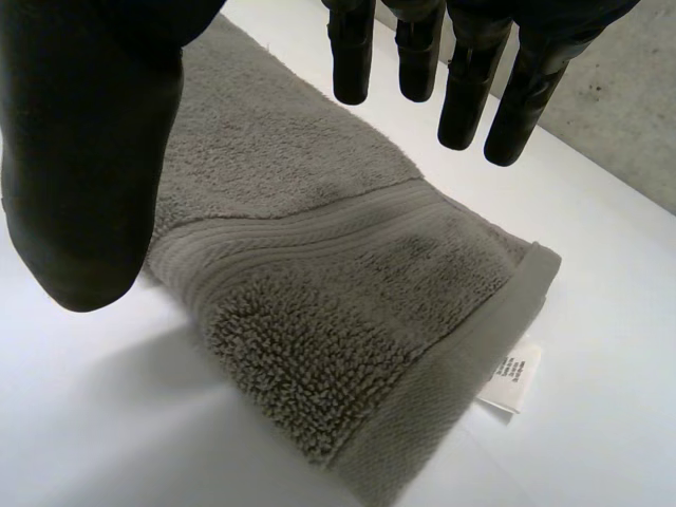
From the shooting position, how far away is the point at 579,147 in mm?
581

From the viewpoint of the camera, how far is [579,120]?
0.575 metres

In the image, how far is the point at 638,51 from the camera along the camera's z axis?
0.513 meters

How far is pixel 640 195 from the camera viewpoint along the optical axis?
53.4 cm

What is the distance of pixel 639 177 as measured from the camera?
544 mm

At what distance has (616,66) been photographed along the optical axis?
1.742 feet

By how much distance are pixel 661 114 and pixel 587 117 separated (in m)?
0.081

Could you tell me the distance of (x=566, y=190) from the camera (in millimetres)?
449

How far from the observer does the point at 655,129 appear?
0.521 meters

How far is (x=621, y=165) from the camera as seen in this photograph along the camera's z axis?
55.4cm

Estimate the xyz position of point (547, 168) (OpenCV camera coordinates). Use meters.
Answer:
(0.248, -0.095, 0.481)

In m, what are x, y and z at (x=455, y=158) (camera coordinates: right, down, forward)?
(0.120, -0.090, 0.411)

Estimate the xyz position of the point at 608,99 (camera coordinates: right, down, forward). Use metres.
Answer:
(0.363, -0.199, 0.545)
